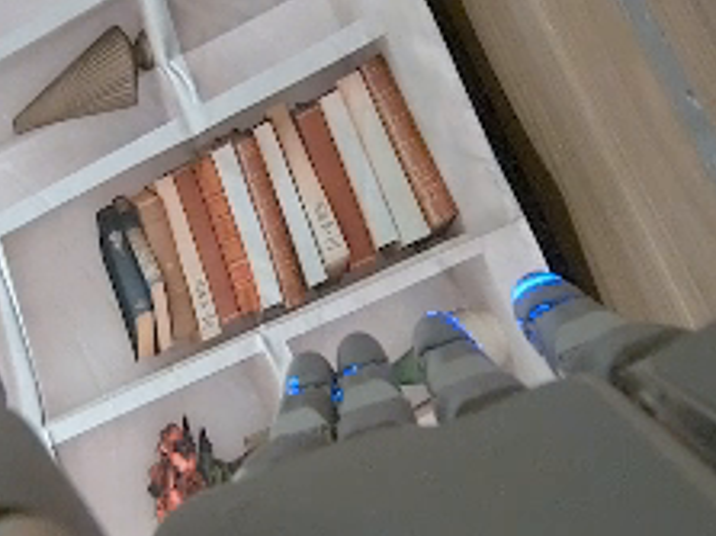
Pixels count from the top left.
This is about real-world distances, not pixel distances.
A straight line from pixel (669, 59) to pixel (85, 383) would be 42 cm long.
The camera is separated from pixel (669, 59) by 31 cm.
From pixel (117, 328) to pixel (49, 357) it is 6 cm.
The vector from pixel (200, 162) to pixel (444, 309) has a length of 21 cm.
The z-distance from the camera to pixel (200, 162) is 54 cm.
